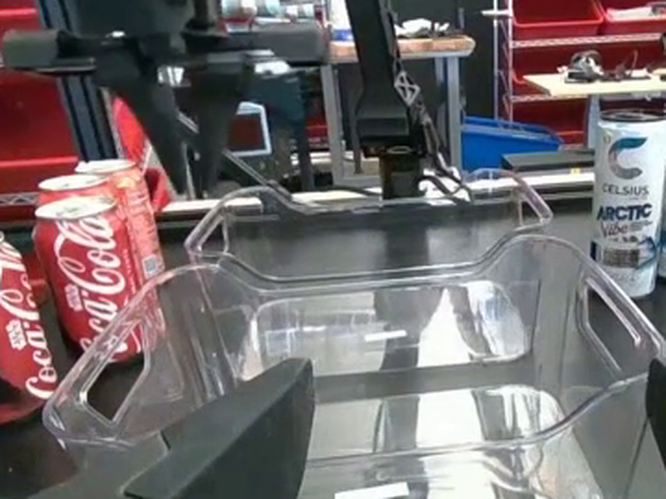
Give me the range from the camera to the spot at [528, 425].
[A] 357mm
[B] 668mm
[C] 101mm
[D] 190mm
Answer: A
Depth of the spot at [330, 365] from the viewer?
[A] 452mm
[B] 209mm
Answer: A
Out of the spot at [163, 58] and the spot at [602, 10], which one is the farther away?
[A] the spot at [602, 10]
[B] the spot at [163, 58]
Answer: A
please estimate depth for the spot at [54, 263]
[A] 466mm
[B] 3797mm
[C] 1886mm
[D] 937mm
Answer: A
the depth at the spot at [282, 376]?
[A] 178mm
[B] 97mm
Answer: B
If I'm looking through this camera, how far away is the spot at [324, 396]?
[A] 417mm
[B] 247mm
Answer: A
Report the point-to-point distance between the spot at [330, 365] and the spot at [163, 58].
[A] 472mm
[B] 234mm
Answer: B
